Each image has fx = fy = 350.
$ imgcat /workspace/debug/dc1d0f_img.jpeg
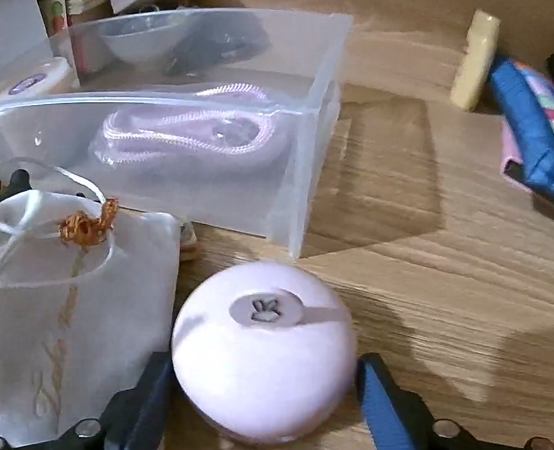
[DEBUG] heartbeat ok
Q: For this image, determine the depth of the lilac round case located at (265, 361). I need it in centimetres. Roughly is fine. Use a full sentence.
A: From the viewpoint of this photo, the lilac round case located at (265, 361) is 9 cm away.
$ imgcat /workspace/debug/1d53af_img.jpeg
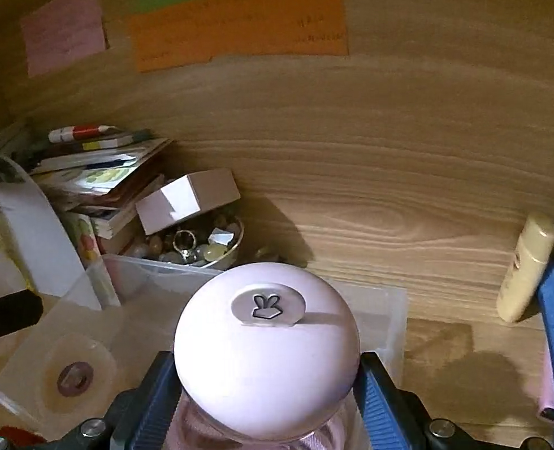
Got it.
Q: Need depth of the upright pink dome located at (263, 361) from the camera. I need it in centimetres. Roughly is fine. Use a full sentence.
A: The z-distance from the camera to the upright pink dome located at (263, 361) is 9 cm.
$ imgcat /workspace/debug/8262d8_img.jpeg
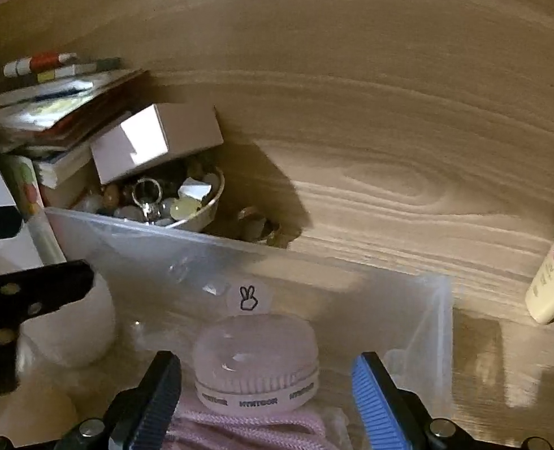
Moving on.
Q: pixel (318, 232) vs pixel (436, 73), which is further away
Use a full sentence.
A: Between pixel (318, 232) and pixel (436, 73), the greater distance from the camera belongs to pixel (318, 232).
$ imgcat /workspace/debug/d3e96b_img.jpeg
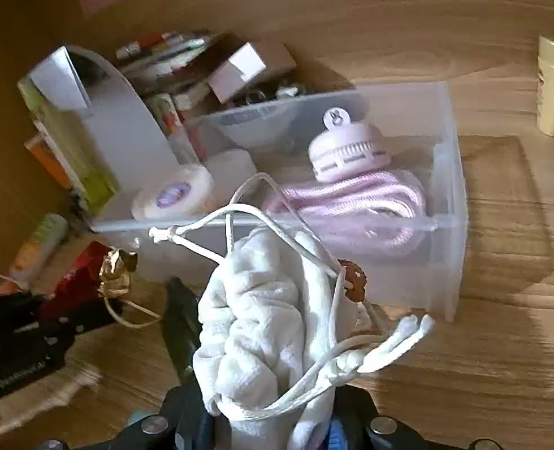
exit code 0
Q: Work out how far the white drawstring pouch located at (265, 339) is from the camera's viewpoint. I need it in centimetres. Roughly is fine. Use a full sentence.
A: The white drawstring pouch located at (265, 339) is at a depth of 9 cm.
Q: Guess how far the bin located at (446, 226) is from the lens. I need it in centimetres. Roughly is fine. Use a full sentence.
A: The estimated depth of the bin located at (446, 226) from the camera is 14 cm.
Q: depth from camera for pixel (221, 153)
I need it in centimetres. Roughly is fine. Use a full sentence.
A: Pixel (221, 153) has a depth from the camera of 36 cm.
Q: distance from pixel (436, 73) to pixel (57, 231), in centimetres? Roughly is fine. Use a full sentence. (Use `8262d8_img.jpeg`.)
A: The direct distance between pixel (436, 73) and pixel (57, 231) works out to 28 cm.
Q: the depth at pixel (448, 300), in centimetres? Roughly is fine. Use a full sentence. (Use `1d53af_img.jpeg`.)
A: The distance from the camera to pixel (448, 300) comes out to 31 cm.
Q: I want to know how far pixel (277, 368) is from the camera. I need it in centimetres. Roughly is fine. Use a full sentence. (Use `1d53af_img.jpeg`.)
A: The camera is separated from pixel (277, 368) by 9 cm.
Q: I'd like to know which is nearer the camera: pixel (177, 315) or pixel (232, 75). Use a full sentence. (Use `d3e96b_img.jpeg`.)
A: Measured from the camera, the closer of pixel (177, 315) and pixel (232, 75) is pixel (177, 315).
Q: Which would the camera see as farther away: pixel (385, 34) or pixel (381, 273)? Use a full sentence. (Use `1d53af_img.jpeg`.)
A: Checking pixel (385, 34) against pixel (381, 273), the farther from the camera turns out to be pixel (381, 273).
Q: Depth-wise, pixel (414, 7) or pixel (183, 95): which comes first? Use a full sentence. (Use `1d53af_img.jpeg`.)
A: Of pixel (414, 7) and pixel (183, 95), the one in front from the camera's view is pixel (414, 7).
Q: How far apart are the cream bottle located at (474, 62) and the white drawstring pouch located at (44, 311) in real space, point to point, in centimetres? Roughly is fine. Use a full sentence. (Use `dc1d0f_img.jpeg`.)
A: From the cream bottle located at (474, 62) to the white drawstring pouch located at (44, 311) it is 35 cm.
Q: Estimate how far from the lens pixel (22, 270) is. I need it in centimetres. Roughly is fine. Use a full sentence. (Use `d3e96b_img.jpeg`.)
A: Relative to the camera, pixel (22, 270) sits at a depth of 37 cm.
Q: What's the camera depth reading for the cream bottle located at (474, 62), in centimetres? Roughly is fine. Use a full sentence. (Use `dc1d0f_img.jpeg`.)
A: The range from the camera to the cream bottle located at (474, 62) is 26 cm.
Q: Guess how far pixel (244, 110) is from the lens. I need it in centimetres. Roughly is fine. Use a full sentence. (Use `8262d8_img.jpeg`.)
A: The scene depth at pixel (244, 110) is 26 cm.
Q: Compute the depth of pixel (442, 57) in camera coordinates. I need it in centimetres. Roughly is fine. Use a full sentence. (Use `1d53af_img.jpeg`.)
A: The scene depth at pixel (442, 57) is 23 cm.
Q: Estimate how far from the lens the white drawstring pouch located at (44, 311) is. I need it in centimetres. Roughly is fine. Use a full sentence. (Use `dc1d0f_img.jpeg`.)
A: The scene depth at the white drawstring pouch located at (44, 311) is 9 cm.
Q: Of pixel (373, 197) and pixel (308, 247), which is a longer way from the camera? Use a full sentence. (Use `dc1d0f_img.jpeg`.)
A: Of pixel (373, 197) and pixel (308, 247), the one sitting further away is pixel (373, 197).
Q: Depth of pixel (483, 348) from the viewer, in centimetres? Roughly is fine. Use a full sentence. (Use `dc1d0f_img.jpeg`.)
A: Along the camera's viewing axis, pixel (483, 348) is 13 cm out.
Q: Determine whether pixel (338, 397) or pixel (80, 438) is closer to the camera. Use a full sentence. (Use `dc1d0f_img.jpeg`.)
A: Weighing pixel (338, 397) against pixel (80, 438) for camera distance, the nearer is pixel (80, 438).
